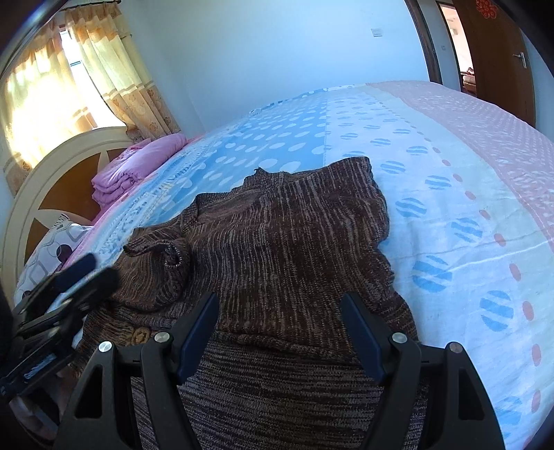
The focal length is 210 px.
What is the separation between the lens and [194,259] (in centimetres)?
19.2

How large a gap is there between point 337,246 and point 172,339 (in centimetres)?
11.3

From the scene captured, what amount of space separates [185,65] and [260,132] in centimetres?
204.3

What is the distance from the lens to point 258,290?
14.6 cm

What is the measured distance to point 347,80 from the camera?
1.462 metres

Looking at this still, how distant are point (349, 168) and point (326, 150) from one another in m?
0.109

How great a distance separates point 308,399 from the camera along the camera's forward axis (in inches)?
3.29

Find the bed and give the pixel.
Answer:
(450, 165)

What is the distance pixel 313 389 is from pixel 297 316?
46mm

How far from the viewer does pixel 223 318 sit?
0.137 meters

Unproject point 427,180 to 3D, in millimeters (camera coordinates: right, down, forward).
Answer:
(151, -59, 173)

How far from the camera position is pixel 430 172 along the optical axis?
180 mm

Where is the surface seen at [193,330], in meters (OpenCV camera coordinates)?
(-0.035, 0.037, 0.075)

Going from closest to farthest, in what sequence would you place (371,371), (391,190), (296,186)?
1. (371,371)
2. (391,190)
3. (296,186)

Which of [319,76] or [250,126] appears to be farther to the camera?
[319,76]

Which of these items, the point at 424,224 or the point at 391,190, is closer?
the point at 424,224

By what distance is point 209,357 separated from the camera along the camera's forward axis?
0.394ft

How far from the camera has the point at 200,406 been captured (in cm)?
9.3
